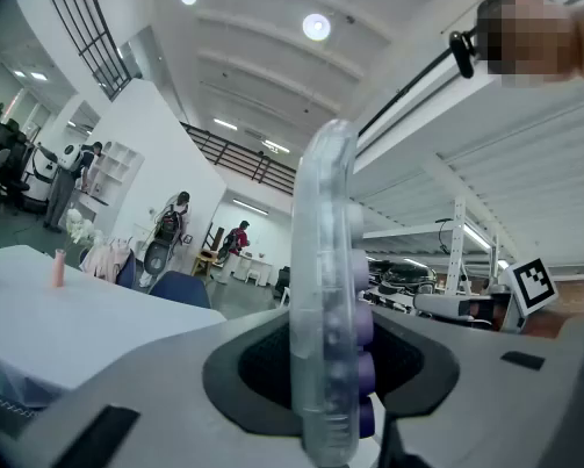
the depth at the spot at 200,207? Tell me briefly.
10.3ft, roughly.
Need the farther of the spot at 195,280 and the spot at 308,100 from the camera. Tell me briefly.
The spot at 308,100 is the more distant one.
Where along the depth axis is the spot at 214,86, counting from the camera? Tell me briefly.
Depth: 16.8ft.
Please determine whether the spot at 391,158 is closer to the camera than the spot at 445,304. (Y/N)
N
